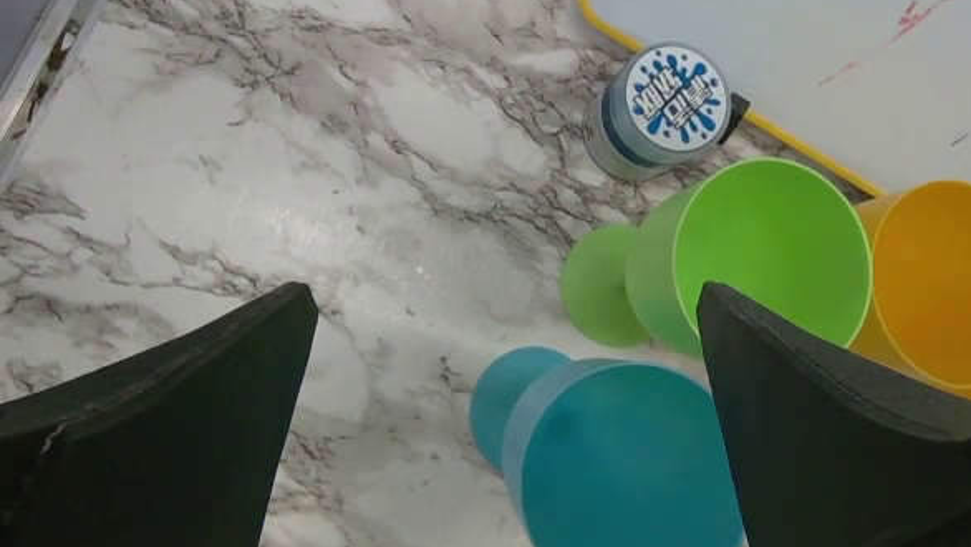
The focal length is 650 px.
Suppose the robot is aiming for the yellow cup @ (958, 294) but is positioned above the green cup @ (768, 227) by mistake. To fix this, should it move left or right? right
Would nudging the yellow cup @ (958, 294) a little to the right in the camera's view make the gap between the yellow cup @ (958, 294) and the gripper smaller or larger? larger
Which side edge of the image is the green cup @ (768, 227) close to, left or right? right
